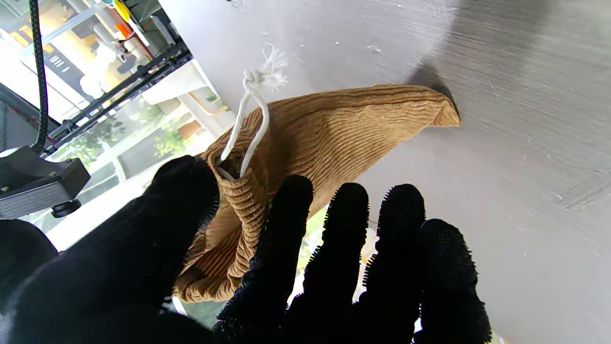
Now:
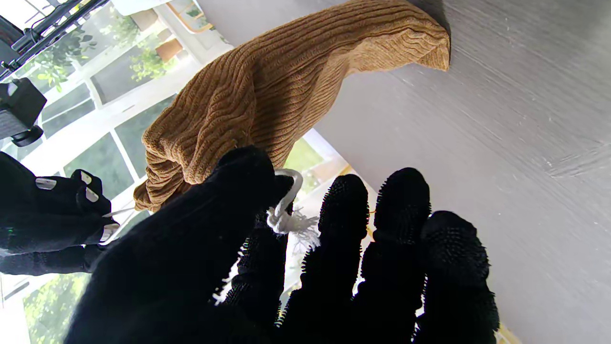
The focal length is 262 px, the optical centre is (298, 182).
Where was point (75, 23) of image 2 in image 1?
[106, 114]
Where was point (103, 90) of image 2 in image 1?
[128, 166]
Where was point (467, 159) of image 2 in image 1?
[481, 202]
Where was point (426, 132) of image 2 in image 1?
[436, 180]
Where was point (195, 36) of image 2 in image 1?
[213, 117]
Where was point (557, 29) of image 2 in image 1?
[533, 83]
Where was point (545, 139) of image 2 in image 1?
[549, 174]
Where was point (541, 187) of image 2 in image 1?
[559, 221]
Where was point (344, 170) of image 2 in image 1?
hidden
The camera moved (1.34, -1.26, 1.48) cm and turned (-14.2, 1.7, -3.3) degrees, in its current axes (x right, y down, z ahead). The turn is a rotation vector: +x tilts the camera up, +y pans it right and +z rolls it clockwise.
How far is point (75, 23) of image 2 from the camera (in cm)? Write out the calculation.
Same point in image 1: (106, 114)
Lens distortion: small
Without the rotation = (106, 114) rotated by (14.2, -1.7, 3.3) degrees = (78, 22)
Shift in x = 78 - 75 = 3 px, too small to triangulate
Depth ~ 90.0 cm
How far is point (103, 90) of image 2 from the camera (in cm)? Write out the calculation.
Same point in image 1: (128, 166)
Lens distortion: small
Without the rotation = (128, 166) rotated by (14.2, -1.7, 3.3) degrees = (110, 86)
Shift in x = 110 - 103 = 7 px, too small to triangulate
Depth ~ 80.3 cm
